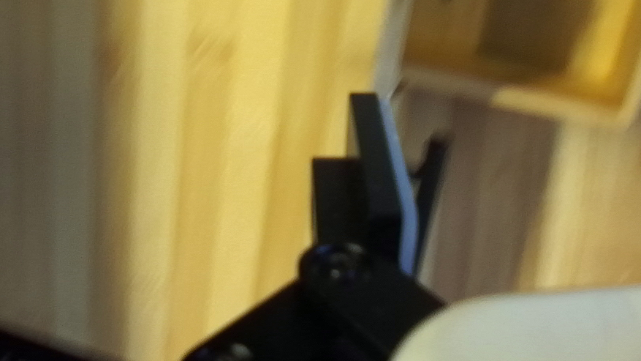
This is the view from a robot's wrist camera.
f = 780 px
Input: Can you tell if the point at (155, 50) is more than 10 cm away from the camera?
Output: Yep
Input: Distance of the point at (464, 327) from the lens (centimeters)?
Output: Its depth is about 7.6 cm.
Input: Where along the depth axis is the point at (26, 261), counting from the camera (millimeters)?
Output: About 408 mm from the camera.
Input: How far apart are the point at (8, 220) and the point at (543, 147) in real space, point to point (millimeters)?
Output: 313 mm or so.
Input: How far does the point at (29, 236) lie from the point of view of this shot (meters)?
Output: Around 0.400 m.
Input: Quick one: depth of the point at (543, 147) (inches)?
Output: About 18.8 in from the camera.
